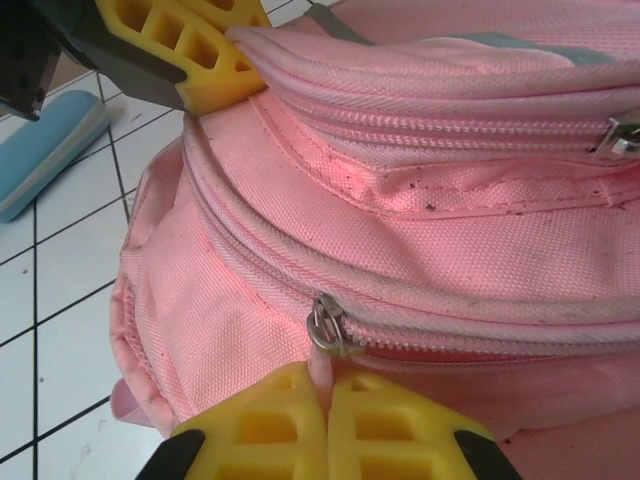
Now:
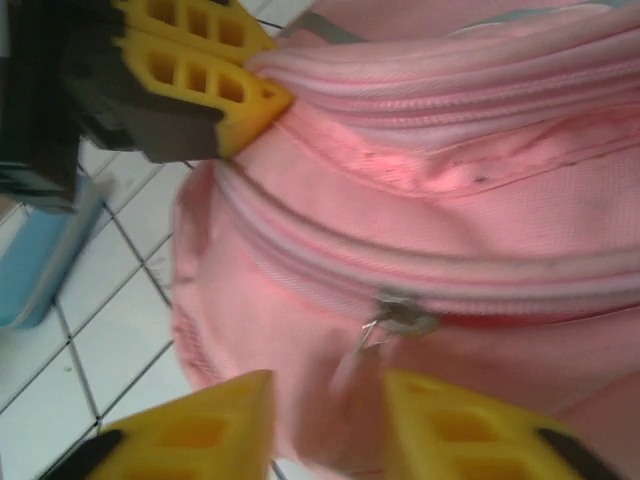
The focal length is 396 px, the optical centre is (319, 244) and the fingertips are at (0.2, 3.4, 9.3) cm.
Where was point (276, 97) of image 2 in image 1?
[252, 72]
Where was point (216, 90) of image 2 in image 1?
[185, 49]
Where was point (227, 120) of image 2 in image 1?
[188, 82]
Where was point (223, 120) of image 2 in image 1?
[184, 81]
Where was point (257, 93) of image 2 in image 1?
[231, 63]
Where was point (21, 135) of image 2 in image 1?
out of view
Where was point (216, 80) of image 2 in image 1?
[189, 39]
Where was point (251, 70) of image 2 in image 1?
[229, 39]
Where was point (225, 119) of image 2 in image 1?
[186, 81]
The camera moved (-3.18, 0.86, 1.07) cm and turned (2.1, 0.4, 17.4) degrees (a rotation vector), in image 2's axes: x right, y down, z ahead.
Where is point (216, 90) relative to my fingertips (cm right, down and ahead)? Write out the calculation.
In image 1: (185, 49)
Lens distortion: small
Without the rotation = (185, 49) rotated by (-2.1, -0.4, -17.4) degrees = (135, 114)
Shift in x = 135 - 216 = -81 px
Pixels from centre = 135 - 319 = -184 px
Depth = (focal length * move right - pixels from centre * move ahead) / shift = (396 * (-3.18) - (-184) * 1.07) / (-81) = (-1259.28 - (-196.88)) / (-81) = -1062.4 / (-81) = 13.1 cm
Right of the camera = (x - centre x) * depth / focal length = (216 - 319) * 13.1 / 396 = -3.4 cm
Down from the camera = (y - centre y) * depth / focal length = (90 - 244) * 13.1 / 396 = -5.1 cm
From the fingertips = (right, down, depth) - fingertips = (-3.4, -5.1, 13.1) - (0.2, 3.4, 9.3) = (-3.6, -8.5, 3.8) cm
Between the fingers? no
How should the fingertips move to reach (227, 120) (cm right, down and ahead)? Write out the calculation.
In image 1: (188, 82)
Lens distortion: small
Without the rotation = (188, 82) rotated by (-2.1, -0.4, -17.4) degrees = (147, 144)
Shift in x = 147 - 227 = -80 px
Pixels from centre = 147 - 319 = -172 px
Depth = (focal length * move right - pixels from centre * move ahead) / shift = (396 * (-3.18) - (-172) * 1.07) / (-80) = (-1259.28 - (-184.04)) / (-80) = -1075.24 / (-80) = 13.4 cm
Right of the camera = (x - centre x) * depth / focal length = (227 - 319) * 13.4 / 396 = -3.1 cm
Down from the camera = (y - centre y) * depth / focal length = (120 - 244) * 13.4 / 396 = -4.2 cm
From the fingertips = (right, down, depth) - fingertips = (-3.1, -4.2, 13.4) - (0.2, 3.4, 9.3) = (-3.3, -7.6, 4.1) cm
Between the fingers? no
